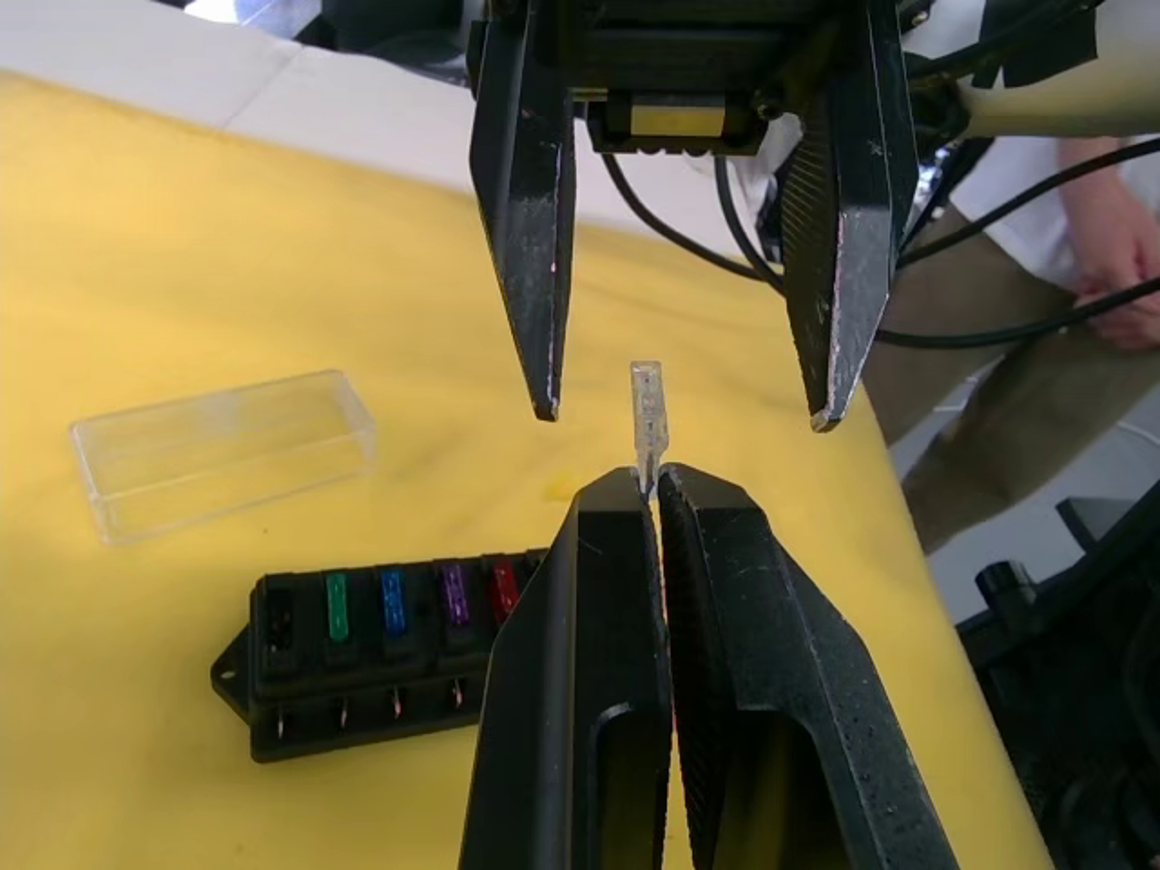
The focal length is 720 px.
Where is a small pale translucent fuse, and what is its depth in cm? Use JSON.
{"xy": [646, 410], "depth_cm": 9.7}
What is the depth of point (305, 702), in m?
0.19
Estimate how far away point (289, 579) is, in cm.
20.1
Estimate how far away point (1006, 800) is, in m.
0.26
